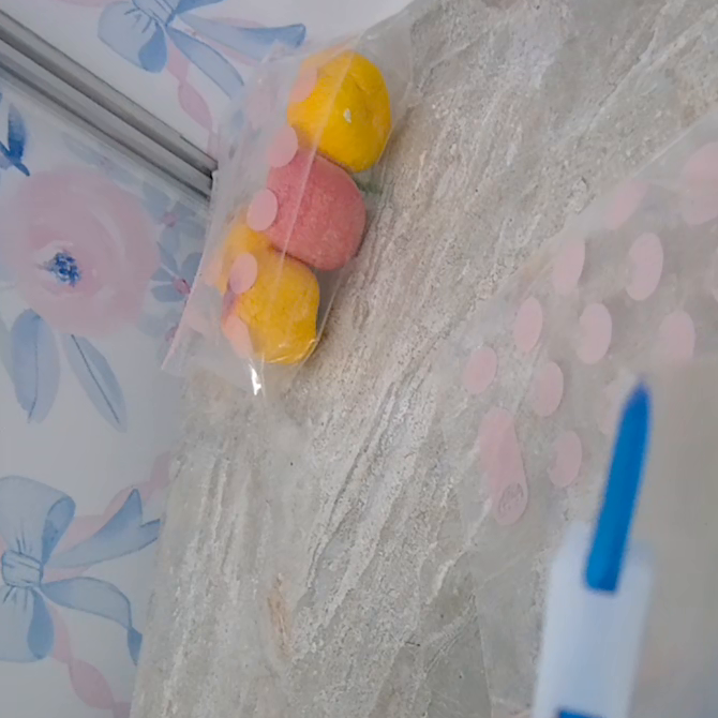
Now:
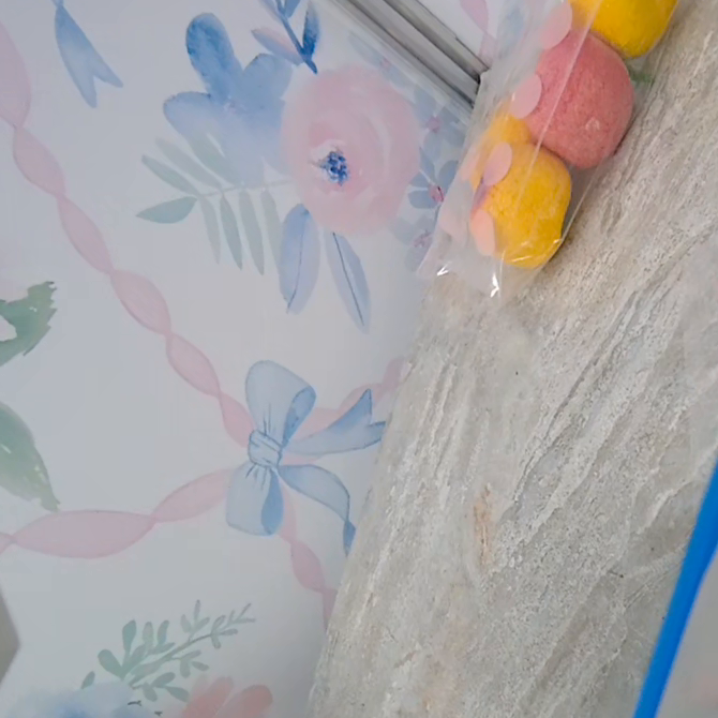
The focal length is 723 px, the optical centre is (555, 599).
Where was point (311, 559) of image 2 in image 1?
[94, 676]
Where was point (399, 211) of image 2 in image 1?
[143, 306]
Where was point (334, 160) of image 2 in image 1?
[63, 261]
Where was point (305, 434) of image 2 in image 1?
[69, 546]
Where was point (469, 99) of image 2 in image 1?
[204, 194]
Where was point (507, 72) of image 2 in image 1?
[239, 177]
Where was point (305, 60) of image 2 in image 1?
[14, 163]
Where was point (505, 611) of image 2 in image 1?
[313, 696]
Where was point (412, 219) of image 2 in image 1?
[158, 313]
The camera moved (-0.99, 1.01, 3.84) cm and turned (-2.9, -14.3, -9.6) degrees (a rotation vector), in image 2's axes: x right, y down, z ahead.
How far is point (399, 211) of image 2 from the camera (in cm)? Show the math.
Match in image 1: (143, 306)
Lens distortion: small, but non-square pixels can throw off triangulation
Depth by eye ≈ 69.9 cm
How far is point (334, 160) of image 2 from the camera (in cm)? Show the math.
Match in image 1: (63, 261)
Lens distortion: small, but non-square pixels can throw off triangulation
Depth by eye ≈ 66.0 cm
